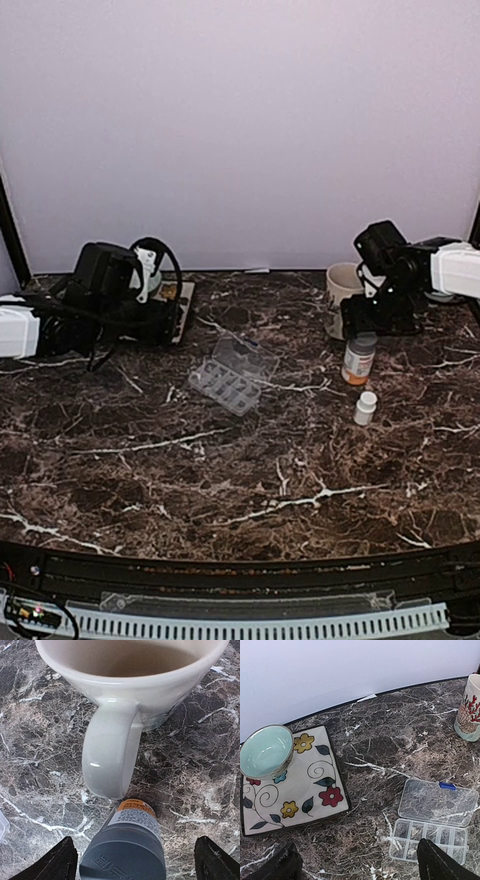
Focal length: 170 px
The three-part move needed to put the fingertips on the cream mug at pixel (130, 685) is 0.00 metres left, 0.09 metres up and 0.00 metres back.
